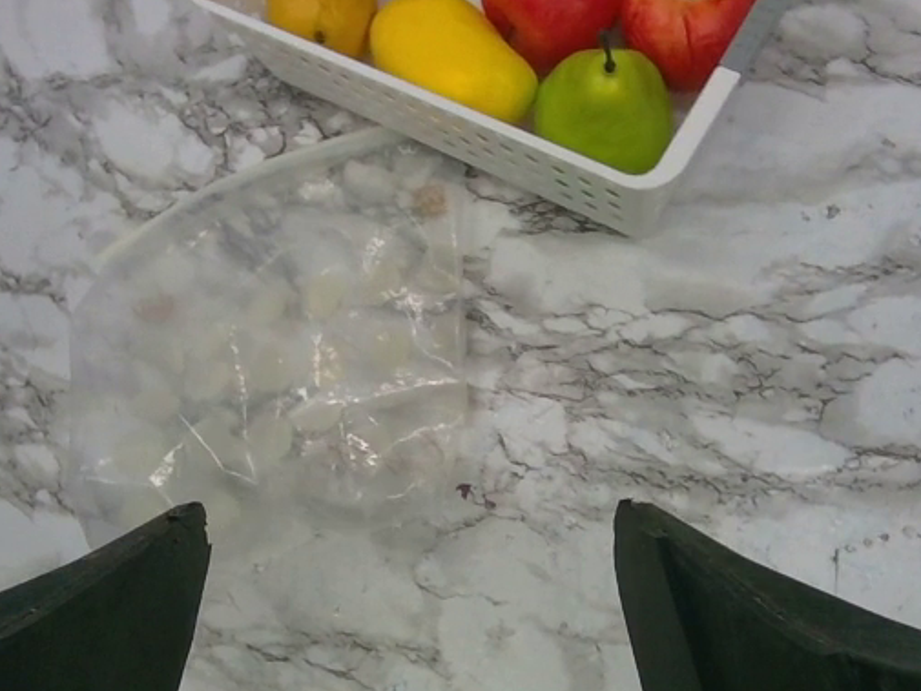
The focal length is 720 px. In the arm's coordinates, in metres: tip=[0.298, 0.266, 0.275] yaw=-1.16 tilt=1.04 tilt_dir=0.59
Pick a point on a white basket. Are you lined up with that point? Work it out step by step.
White basket: pixel (564, 174)
Going straight down, the gripper lands at: (573, 525)
Error right in the picture ≈ 0.011 m
Error up in the picture ≈ 0.171 m
Picture right, in the arm's axes = (cos(yaw), sin(yaw)) = (cos(-1.16), sin(-1.16)) = (0.399, -0.917)
Picture up, in the arm's axes = (-sin(yaw), cos(yaw)) = (0.917, 0.399)
Move = error right · picture right + error up · picture up = 0.011 · (0.399, -0.917) + 0.171 · (0.917, 0.399) = (0.161, 0.058) m
New position = tip + move = (0.298, 0.266) + (0.161, 0.058) = (0.459, 0.324) m
Length of the move = √(0.161² + 0.058²) = 0.171 m
Lined up (within 0.02 m)? 0.171 ≥ 0.02, so no
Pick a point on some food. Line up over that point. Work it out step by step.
Food: pixel (433, 39)
Going straight down, the gripper lands at: (573, 525)
Error right in the picture ≈ -0.054 m
Error up in the picture ≈ 0.252 m
Picture right, in the arm's axes = (cos(yaw), sin(yaw)) = (cos(-1.16), sin(-1.16)) = (0.399, -0.917)
Picture up, in the arm's axes = (-sin(yaw), cos(yaw)) = (0.917, 0.399)
Move = error right · picture right + error up · picture up = -0.054 · (0.399, -0.917) + 0.252 · (0.917, 0.399) = (0.210, 0.150) m
New position = tip + move = (0.298, 0.266) + (0.210, 0.150) = (0.508, 0.416) m
Length of the move = √(0.210² + 0.150²) = 0.258 m
Lined up already (within 0.02 m)? 0.258 ≥ 0.02, so no
